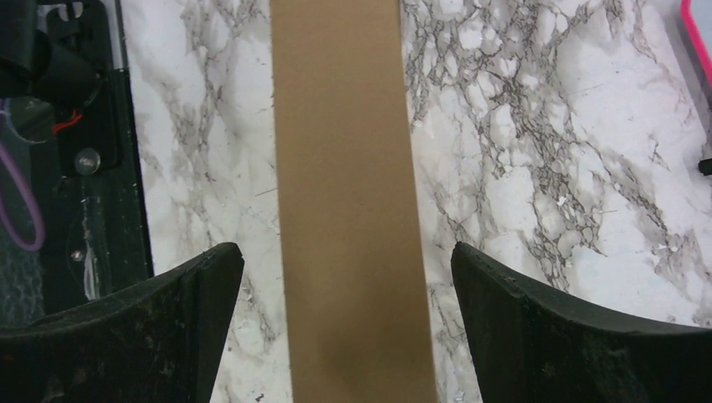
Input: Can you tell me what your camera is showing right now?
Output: A long, flat brown piece lies on a white and grey marble-patterned surface between two black gripper fingers, with dark equipment at the left and a bit of a pink-edged object at the upper right.
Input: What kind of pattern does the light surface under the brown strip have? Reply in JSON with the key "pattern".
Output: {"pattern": "marble-like veining"}
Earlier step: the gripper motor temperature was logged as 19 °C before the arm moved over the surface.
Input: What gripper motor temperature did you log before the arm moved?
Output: The gripper motor temperature was logged as 19 °C.
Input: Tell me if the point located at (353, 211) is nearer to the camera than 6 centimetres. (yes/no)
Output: No
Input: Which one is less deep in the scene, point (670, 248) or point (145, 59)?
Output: Point (670, 248)
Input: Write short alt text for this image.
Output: A plain brown strip on a marbled surface, seen between two black gripper fingers.
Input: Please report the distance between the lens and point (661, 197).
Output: 30.5 centimetres
